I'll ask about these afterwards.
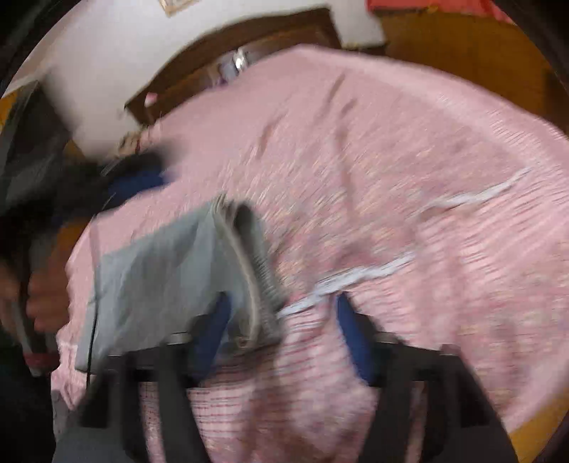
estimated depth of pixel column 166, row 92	1.51 metres
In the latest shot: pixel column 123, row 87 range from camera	1.36 metres
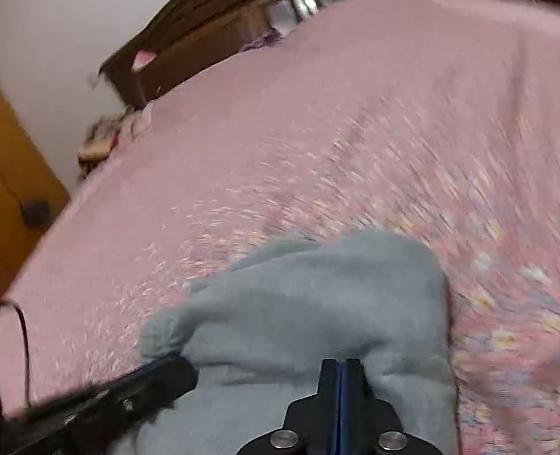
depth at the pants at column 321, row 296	0.14 metres
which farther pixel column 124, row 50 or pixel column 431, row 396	pixel column 124, row 50
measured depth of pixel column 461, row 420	0.10 metres
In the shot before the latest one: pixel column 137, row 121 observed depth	1.65 metres
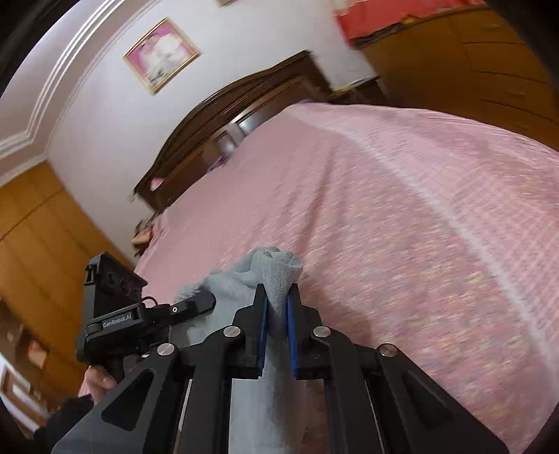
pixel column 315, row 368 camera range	0.07 metres
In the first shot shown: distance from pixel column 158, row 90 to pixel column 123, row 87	0.46 metres
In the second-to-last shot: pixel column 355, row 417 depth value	0.08 metres
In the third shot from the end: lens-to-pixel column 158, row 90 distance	1.47 metres
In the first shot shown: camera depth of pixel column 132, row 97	1.45 metres
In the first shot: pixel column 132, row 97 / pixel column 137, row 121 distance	0.29 metres
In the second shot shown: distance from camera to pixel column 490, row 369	0.10 metres
